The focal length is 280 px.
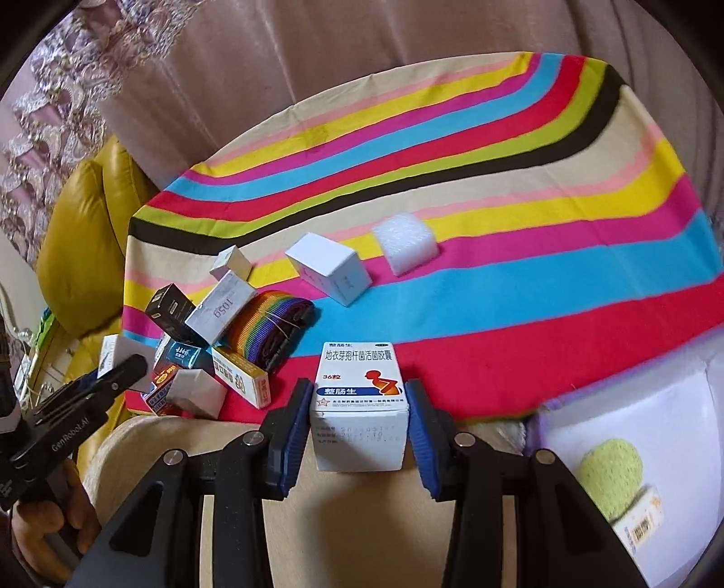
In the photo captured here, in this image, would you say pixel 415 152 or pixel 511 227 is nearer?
pixel 511 227

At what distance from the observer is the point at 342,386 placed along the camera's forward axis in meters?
0.121

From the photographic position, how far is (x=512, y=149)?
303 millimetres

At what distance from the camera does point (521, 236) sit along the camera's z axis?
0.703 feet

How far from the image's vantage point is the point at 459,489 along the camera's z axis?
2.47 inches

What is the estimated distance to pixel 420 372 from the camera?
179mm

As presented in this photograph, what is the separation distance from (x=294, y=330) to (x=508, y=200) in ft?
0.835

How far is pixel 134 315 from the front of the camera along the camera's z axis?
35.6 cm

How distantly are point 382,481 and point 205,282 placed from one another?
0.389 metres

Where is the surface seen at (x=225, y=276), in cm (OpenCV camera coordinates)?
(-11.4, -2.9, 22.1)

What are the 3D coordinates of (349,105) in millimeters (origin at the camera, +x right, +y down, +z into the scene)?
(-17, -413, 452)

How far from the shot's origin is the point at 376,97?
0.434 metres

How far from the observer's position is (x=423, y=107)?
41.4 cm

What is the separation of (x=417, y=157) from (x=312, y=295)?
286 millimetres

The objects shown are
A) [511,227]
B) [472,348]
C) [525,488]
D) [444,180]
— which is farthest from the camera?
[444,180]

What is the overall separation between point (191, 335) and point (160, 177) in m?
0.460

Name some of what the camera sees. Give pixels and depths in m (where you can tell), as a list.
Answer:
- green ball (611, 471)
- white medicine carton (360, 398): 0.111 m
- striped cloth (521, 272): 0.193 m
- white tray (643, 434)

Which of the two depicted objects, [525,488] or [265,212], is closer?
[525,488]
